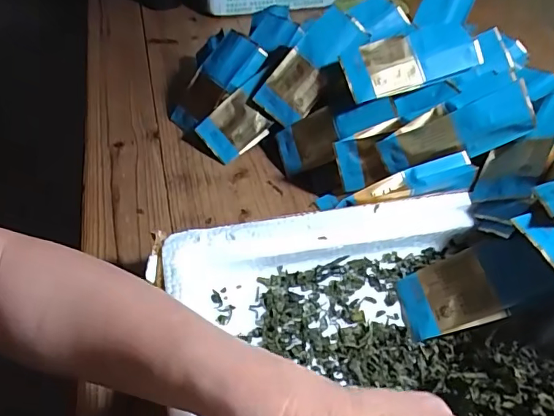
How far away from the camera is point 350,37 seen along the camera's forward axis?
1.724 ft

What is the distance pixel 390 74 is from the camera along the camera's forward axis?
470 millimetres

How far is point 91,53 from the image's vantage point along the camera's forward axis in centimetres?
70.5

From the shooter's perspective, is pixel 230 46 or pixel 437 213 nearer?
pixel 437 213

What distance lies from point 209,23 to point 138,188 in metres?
0.43

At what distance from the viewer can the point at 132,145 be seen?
546mm

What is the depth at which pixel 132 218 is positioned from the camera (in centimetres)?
46.6

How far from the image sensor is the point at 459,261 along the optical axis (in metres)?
0.37

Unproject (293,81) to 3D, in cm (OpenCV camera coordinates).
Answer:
(1.8, -13.6, 51.9)

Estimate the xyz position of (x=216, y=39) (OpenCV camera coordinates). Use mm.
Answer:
(-76, -212, 606)

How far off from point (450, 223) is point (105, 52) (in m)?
0.56

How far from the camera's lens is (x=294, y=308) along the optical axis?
1.220 feet

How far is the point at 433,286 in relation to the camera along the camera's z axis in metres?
0.37

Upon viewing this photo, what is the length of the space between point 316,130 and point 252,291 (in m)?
0.20

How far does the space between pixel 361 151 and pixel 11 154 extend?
4.733ft

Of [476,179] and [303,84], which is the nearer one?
[476,179]

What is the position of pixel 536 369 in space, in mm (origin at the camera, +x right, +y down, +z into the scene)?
(159, 99, 294)

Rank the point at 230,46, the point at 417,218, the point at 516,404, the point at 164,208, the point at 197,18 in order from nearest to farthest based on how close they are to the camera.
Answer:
the point at 516,404
the point at 417,218
the point at 164,208
the point at 230,46
the point at 197,18

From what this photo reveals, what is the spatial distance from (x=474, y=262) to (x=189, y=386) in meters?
0.23

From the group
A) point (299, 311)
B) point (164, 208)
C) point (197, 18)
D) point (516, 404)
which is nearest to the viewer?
point (516, 404)

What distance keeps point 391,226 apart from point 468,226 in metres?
0.07

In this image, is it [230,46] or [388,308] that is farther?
[230,46]

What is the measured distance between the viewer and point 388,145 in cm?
43.9
